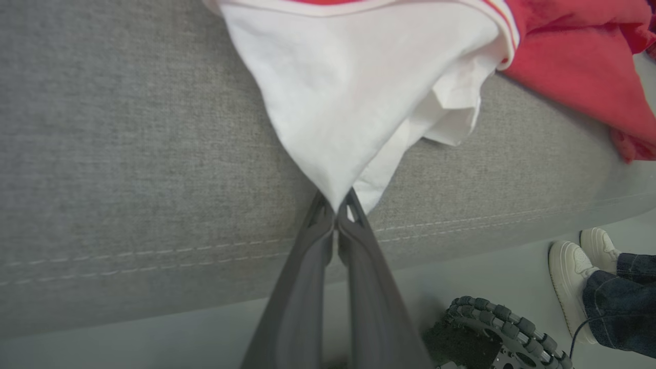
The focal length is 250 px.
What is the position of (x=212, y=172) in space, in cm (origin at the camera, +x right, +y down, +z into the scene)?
(-4.3, -0.1, 9.2)

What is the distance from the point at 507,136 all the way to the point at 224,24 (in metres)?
0.166

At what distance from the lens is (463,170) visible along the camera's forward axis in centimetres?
14.0

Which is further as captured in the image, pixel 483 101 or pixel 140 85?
pixel 483 101

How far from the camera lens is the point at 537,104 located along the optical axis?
167 millimetres

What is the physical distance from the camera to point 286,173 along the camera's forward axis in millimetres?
103

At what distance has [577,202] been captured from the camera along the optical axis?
7.58 inches

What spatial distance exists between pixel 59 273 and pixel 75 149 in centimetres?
4.5

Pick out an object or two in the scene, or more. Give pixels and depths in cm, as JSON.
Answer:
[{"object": "white sleeve", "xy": [359, 97], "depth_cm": 9.4}]

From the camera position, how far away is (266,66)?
0.298 ft

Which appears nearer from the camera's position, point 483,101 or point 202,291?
point 202,291

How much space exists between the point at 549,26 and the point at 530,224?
5.03 inches

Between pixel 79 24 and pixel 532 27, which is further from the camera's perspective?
pixel 532 27

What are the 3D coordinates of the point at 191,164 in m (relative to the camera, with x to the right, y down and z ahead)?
(-0.049, -0.004, 0.090)

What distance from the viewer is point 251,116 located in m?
0.097

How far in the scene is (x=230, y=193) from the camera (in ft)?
0.315

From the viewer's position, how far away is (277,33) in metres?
0.088
